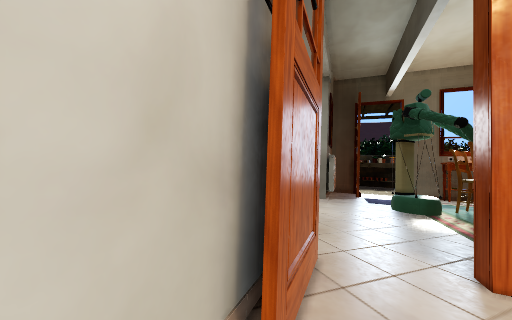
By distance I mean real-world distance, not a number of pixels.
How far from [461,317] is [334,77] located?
513.0 centimetres

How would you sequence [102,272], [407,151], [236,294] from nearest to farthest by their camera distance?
[102,272] → [236,294] → [407,151]

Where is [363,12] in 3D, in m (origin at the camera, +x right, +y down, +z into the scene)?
(1.504, -2.064, 2.979)

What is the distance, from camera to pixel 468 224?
7.290ft

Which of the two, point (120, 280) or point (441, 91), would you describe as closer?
point (120, 280)

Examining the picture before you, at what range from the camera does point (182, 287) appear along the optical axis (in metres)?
0.440

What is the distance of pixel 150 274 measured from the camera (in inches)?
14.41

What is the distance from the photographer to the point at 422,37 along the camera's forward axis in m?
2.683

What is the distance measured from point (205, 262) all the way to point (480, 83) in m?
1.472

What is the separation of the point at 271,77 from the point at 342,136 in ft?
16.451

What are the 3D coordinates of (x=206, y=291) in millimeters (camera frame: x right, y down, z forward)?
(-120, 320, 518)

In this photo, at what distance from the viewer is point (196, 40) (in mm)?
465

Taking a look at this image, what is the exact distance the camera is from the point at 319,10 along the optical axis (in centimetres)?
118.0

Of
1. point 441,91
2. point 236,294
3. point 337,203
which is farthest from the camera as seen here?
point 441,91

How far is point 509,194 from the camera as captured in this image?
926 mm

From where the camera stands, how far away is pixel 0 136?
20.4 cm

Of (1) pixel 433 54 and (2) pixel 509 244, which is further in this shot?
(1) pixel 433 54

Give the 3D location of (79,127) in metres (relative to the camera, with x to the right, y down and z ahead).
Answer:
(-0.219, -0.040, 0.264)

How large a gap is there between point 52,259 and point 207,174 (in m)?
0.304

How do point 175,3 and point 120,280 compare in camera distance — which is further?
point 175,3

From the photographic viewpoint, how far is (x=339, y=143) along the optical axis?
5133 mm

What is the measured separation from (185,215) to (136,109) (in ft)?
0.745

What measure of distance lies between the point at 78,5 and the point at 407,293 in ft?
4.306
